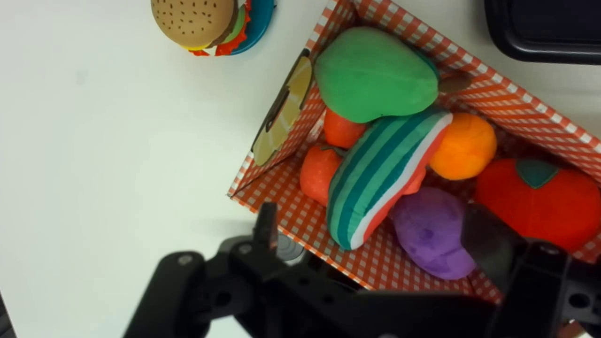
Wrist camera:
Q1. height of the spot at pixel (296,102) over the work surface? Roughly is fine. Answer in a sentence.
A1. Relative to the work surface, the height of the spot at pixel (296,102) is 12 cm.

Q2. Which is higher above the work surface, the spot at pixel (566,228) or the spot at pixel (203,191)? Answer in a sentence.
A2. The one that's higher is the spot at pixel (566,228).

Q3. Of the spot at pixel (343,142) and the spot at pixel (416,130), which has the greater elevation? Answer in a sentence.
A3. Of the spot at pixel (343,142) and the spot at pixel (416,130), the spot at pixel (416,130) is higher.

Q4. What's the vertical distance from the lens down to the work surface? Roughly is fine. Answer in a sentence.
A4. The lens's height over the work surface is 33 cm.

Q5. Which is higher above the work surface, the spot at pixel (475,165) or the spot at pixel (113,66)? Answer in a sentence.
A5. Of the spot at pixel (475,165) and the spot at pixel (113,66), the spot at pixel (475,165) is higher.

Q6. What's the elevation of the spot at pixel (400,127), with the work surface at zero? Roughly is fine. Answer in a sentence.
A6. Measured up from the work surface, the spot at pixel (400,127) is at 8 cm.

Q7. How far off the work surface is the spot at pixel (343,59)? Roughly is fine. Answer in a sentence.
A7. Measured up from the work surface, the spot at pixel (343,59) is at 10 cm.

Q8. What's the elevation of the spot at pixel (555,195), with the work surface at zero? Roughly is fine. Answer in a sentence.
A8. The spot at pixel (555,195) is 8 cm above the work surface.

